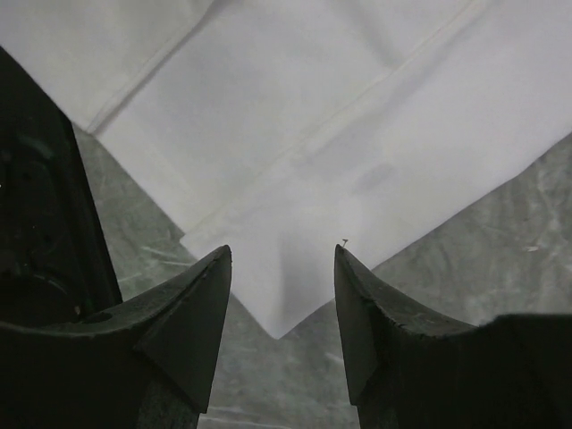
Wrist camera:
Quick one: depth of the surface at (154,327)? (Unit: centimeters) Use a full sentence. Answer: In this image, the depth of the surface at (154,327) is roughly 7.0 cm.
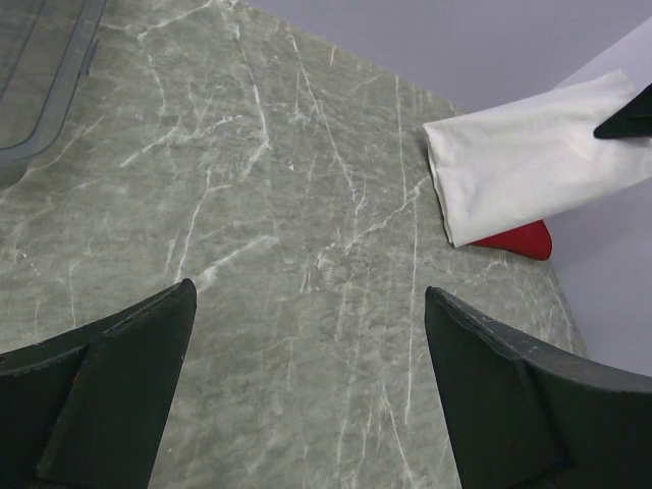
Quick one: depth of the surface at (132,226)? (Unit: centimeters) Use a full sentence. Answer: In this image, the depth of the surface at (132,226) is roughly 35.4 cm.
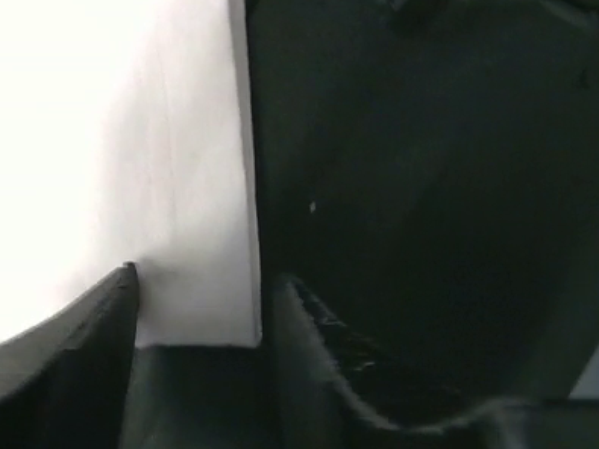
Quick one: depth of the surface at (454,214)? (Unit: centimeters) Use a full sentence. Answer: In this image, the depth of the surface at (454,214) is roughly 15.1 cm.
